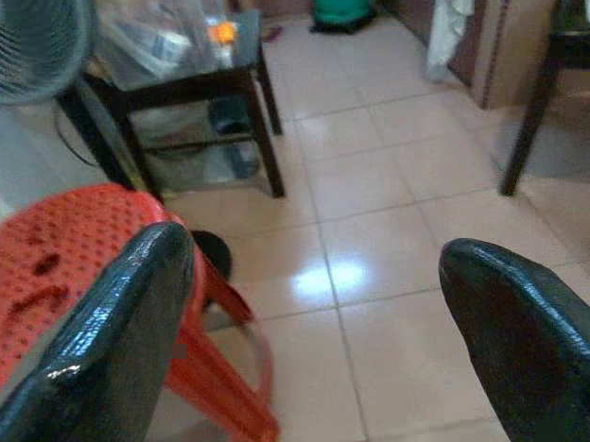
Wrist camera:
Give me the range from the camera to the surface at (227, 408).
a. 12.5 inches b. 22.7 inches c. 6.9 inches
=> b. 22.7 inches
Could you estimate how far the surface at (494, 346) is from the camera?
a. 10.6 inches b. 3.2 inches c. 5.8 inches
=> b. 3.2 inches
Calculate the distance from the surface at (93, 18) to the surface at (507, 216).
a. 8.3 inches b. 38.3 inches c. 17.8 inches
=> b. 38.3 inches
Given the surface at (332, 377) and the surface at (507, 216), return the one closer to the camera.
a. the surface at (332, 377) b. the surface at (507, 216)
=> a. the surface at (332, 377)
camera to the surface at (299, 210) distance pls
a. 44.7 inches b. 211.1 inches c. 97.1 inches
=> a. 44.7 inches
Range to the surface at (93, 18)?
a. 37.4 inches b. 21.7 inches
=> b. 21.7 inches
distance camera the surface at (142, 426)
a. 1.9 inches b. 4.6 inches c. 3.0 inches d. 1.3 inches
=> c. 3.0 inches
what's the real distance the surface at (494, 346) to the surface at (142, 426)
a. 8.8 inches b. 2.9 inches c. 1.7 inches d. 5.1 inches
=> b. 2.9 inches
